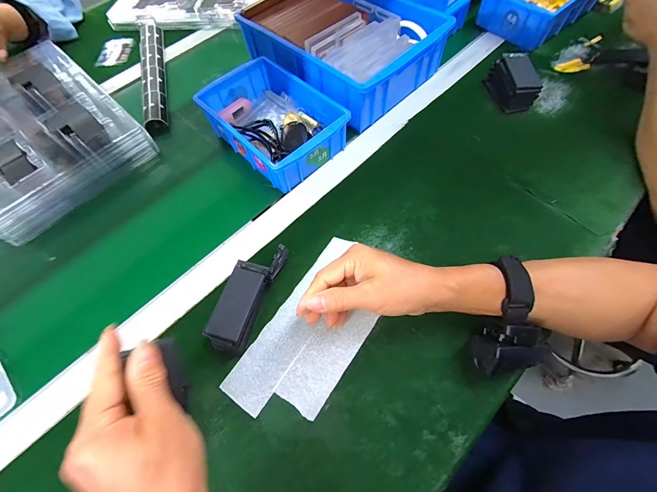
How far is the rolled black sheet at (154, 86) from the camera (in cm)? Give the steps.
Edges: (150, 23), (157, 136)
Physical size ≈ 20.7 cm
Size in the image = √((157 − 150)² + (136 − 23)²) = 113 px
Focal length ≈ 300 px
Depth = focal length × physical size ÷ size in the image = 300 × 20.7 ÷ 113 = 55.0 cm
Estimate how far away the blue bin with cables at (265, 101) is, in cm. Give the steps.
Edges: (227, 73), (326, 162)
Physical size ≈ 19.6 cm
Size in the image = √((326 − 227)² + (162 − 73)²) = 133 px
Depth = focal length × physical size ÷ size in the image = 300 × 19.6 ÷ 133 = 44.2 cm
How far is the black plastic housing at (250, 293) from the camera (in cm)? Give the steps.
Edges: (279, 244), (229, 354)
Physical size ≈ 13.4 cm
Size in the image = √((279 − 229)² + (354 − 244)²) = 121 px
Depth = focal length × physical size ÷ size in the image = 300 × 13.4 ÷ 121 = 33.2 cm
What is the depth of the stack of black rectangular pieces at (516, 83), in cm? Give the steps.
Edges: (502, 54), (529, 108)
Physical size ≈ 9.3 cm
Size in the image = √((529 − 502)² + (108 − 54)²) = 60 px
Depth = focal length × physical size ÷ size in the image = 300 × 9.3 ÷ 60 = 46.5 cm
